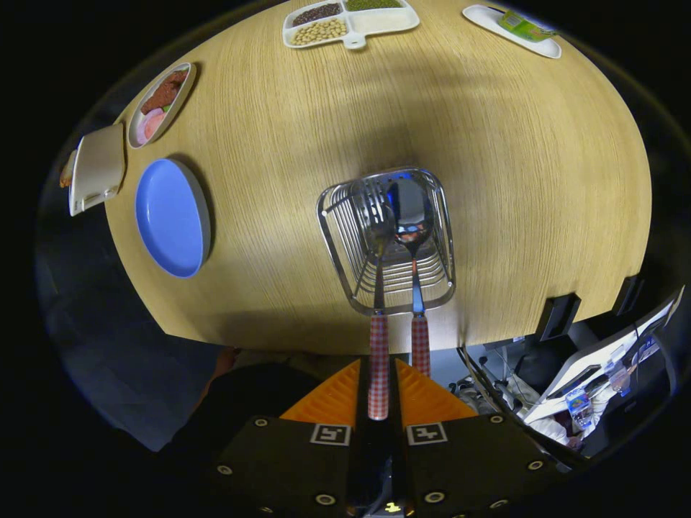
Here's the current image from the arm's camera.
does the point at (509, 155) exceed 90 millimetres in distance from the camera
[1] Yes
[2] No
1

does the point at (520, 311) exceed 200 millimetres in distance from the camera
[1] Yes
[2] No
1

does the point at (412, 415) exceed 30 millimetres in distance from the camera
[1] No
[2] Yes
2

